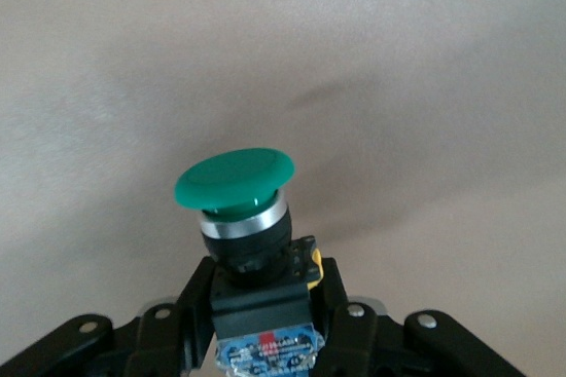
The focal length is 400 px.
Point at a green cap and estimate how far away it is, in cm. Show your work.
Location: (234, 186)
Endpoints: (178, 202), (294, 167)
Span in the image = sqrt((294 - 178)^2 + (202 - 167)^2) = 121 px
True span ≈ 3.8 cm
Depth = focal length * true span / span in the image = 400 * 3.8 / 121 = 12.6 cm
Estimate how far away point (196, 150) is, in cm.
19.4
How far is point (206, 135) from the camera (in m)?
0.192
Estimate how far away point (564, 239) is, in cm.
20.4
